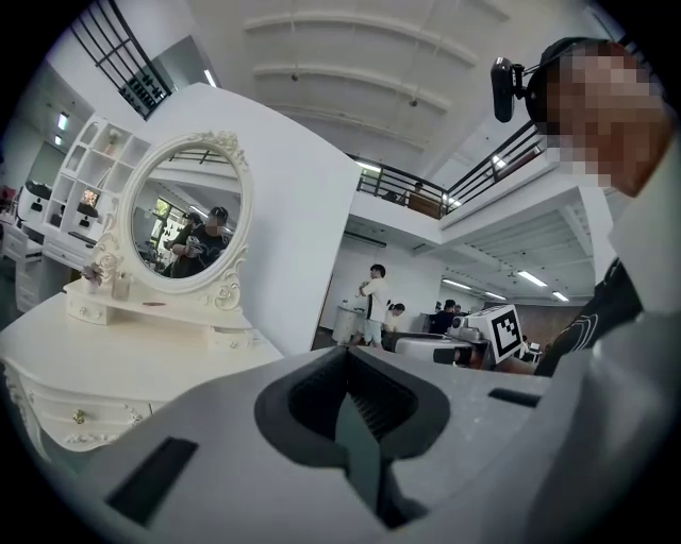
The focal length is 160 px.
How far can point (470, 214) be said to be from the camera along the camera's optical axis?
81.05 inches

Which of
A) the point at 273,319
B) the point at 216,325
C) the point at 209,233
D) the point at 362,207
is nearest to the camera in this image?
the point at 216,325

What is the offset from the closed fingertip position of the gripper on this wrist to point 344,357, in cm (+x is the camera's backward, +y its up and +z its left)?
(1.2, -0.5, 0.7)

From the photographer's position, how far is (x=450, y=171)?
3.800m

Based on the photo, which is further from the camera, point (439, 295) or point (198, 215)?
point (439, 295)

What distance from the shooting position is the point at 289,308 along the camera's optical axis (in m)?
0.936

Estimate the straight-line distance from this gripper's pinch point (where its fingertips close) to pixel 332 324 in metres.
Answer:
3.741

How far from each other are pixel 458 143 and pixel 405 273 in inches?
143.19

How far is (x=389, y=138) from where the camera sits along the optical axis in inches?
156.67

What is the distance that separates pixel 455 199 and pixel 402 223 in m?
1.631

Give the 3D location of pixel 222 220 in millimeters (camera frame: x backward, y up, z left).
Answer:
(-613, 223, 539)

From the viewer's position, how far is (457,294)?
4521 millimetres

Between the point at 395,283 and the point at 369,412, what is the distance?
13.236 ft

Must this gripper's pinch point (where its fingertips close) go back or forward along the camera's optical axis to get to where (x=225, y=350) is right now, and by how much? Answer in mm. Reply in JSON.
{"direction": "forward", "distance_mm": 355}

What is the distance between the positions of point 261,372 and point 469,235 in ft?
9.786

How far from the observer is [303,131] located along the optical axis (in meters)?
1.091

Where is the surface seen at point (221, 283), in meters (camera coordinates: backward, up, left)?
(-0.606, -0.060, 0.526)

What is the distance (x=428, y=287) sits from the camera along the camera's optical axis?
3995 mm

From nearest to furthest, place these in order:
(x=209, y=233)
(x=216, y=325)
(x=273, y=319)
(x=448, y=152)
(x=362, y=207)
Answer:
1. (x=216, y=325)
2. (x=209, y=233)
3. (x=273, y=319)
4. (x=362, y=207)
5. (x=448, y=152)

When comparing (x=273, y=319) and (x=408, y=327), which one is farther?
(x=408, y=327)

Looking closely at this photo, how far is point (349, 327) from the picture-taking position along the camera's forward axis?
136.30 inches

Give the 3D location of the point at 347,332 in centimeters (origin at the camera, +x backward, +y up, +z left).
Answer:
(-343.8, -140.1, -11.9)

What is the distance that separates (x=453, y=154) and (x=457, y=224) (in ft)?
9.232

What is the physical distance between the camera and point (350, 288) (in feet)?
12.373

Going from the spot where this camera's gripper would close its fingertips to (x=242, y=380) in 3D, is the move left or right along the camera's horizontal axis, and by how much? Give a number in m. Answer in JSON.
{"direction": "left", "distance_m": 0.054}

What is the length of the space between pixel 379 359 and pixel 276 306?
957 millimetres

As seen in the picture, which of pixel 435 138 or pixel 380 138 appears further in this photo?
pixel 380 138
